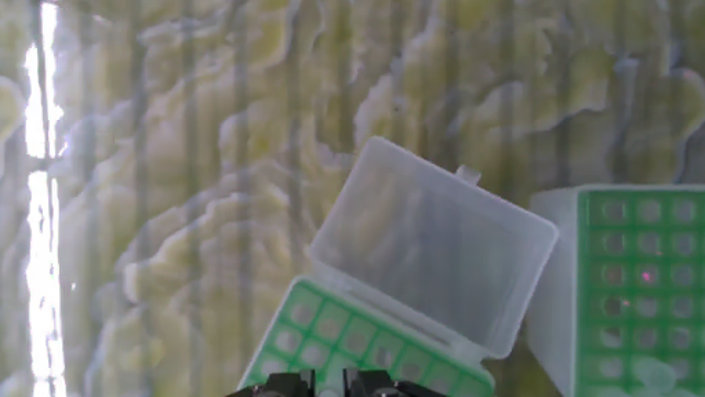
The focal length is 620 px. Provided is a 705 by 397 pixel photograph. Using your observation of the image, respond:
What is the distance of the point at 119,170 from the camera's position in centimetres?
48.1

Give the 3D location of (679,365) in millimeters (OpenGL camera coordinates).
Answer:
(171, -88, -331)

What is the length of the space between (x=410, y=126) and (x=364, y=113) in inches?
1.40

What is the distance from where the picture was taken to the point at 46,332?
19.19 inches

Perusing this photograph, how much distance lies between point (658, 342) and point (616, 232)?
0.203 ft

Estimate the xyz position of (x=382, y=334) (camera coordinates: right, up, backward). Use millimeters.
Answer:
(16, -74, -338)

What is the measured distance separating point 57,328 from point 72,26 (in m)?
0.24

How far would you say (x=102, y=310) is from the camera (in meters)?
0.48

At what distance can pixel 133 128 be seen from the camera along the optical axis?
1.575 ft

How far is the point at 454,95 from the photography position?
467 millimetres

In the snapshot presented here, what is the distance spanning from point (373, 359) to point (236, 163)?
20.5 cm

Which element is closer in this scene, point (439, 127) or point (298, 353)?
point (298, 353)

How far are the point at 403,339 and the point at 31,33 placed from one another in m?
0.38

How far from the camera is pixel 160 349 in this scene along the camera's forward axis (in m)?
0.48

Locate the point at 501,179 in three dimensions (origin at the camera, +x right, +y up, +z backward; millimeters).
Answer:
(111, 14, -466)

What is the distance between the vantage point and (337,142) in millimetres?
472

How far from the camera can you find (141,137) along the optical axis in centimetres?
48.0

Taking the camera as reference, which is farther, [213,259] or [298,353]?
[213,259]

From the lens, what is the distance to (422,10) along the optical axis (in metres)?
0.47

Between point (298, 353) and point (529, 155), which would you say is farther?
point (529, 155)
